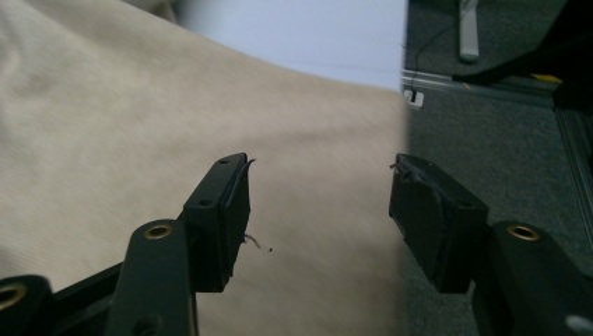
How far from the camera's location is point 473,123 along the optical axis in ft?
3.389

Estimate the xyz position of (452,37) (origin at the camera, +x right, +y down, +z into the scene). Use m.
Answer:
(0.680, -0.568, 1.312)

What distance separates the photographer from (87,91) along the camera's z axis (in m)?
0.189

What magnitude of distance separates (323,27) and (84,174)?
17.3cm

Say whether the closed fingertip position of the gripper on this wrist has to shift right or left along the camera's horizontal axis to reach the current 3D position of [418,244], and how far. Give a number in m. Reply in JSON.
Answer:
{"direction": "right", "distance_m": 0.026}

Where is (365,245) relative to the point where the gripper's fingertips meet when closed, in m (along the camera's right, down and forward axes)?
(0.020, 0.026, 0.015)

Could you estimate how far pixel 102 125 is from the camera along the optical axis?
0.566ft

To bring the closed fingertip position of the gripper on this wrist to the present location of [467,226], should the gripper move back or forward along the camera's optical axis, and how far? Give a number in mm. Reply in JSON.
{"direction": "back", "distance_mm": 41}

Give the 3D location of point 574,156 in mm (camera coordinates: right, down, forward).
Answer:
(873, -37, 947)

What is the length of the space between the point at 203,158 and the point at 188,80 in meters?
0.064

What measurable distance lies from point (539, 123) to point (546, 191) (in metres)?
0.270

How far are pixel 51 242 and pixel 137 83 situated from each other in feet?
0.340

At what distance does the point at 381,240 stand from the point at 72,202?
0.145 metres

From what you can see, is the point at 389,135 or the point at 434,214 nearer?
the point at 434,214

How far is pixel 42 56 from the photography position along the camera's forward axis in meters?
0.210

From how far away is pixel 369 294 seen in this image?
4.70 inches

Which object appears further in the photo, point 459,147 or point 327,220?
point 459,147

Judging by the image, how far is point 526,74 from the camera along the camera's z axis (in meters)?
1.130

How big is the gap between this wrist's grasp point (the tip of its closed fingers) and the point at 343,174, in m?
0.035

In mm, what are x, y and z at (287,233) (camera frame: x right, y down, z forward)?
(-4, 28, 131)

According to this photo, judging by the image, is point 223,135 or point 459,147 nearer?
point 223,135

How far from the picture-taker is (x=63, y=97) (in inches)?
7.37

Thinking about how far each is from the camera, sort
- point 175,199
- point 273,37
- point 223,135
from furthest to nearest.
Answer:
1. point 273,37
2. point 223,135
3. point 175,199

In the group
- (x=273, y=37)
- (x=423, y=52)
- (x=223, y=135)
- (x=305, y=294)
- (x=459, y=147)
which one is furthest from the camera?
(x=423, y=52)

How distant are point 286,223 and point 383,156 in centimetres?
5.8

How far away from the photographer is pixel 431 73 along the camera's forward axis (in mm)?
1185

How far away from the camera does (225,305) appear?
0.112 meters
